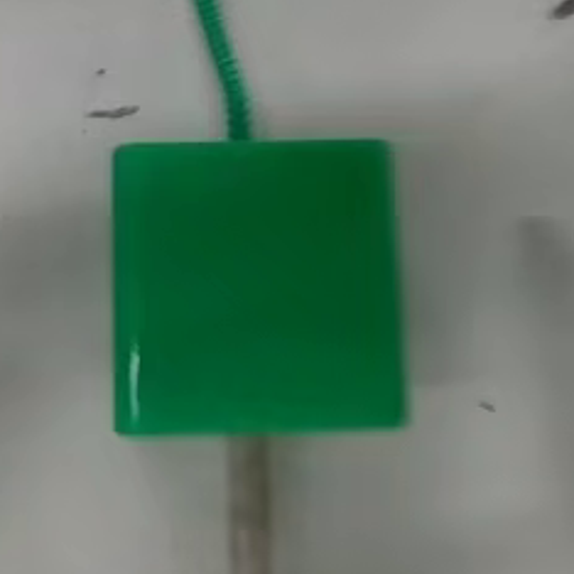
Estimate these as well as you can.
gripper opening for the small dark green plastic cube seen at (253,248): 1.1 inches
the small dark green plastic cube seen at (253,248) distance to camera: 3.7 inches
